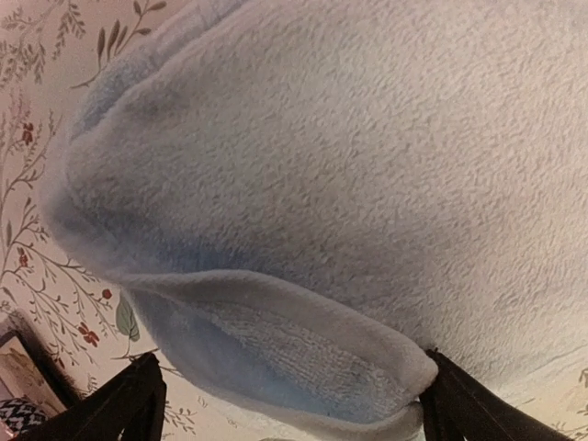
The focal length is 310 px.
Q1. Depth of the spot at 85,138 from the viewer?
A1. 3.2 inches

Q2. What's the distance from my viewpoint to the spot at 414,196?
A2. 3.0 inches

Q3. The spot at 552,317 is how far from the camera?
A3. 2.8 inches

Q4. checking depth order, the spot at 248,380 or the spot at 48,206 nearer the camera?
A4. the spot at 48,206

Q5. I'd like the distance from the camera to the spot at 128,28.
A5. 3.9 inches

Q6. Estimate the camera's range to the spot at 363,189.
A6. 3.1 inches

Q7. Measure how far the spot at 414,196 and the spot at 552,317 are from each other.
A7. 2.5 inches

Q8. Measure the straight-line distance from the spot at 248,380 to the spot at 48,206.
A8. 3.4 inches

